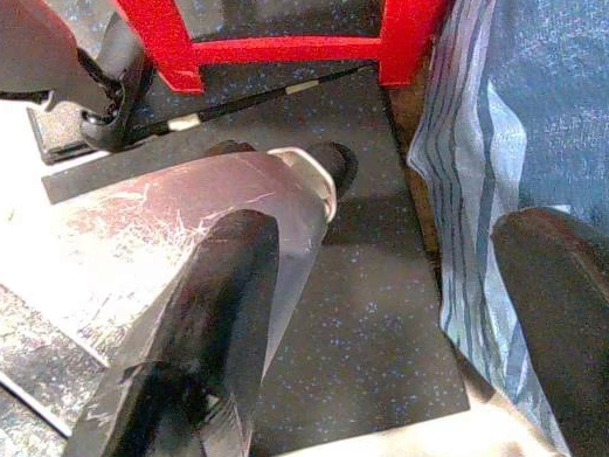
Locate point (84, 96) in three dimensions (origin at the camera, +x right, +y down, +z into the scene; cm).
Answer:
(-24.3, -14.6, 52.8)

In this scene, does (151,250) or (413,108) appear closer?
(151,250)

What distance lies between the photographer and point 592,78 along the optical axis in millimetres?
202

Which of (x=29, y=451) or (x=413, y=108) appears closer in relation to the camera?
(x=29, y=451)

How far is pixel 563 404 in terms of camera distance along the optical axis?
0.253 ft

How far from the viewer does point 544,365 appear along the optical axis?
0.084 m

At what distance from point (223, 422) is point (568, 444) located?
5.5 cm

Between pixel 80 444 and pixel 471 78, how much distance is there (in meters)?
0.328

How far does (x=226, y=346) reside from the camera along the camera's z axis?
65mm

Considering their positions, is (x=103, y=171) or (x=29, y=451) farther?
(x=103, y=171)

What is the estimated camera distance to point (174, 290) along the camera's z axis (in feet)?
0.250

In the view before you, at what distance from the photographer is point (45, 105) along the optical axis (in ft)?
1.481

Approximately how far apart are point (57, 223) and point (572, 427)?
10.7 centimetres

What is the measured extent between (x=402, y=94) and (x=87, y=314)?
0.598m

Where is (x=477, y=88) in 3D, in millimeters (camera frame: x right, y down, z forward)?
(115, -93, 307)

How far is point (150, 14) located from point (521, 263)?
0.431 metres

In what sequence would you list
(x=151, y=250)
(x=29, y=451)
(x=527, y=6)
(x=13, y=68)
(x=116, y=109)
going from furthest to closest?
(x=116, y=109) → (x=13, y=68) → (x=527, y=6) → (x=151, y=250) → (x=29, y=451)

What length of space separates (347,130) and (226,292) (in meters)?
0.571

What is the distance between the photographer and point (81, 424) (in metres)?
0.063

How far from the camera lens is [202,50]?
0.512 meters

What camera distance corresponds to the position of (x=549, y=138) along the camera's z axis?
0.241 meters

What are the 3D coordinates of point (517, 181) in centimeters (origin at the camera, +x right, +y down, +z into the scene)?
(12.9, -2.9, 28.2)

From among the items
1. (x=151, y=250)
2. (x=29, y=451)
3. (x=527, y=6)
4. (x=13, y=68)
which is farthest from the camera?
(x=13, y=68)
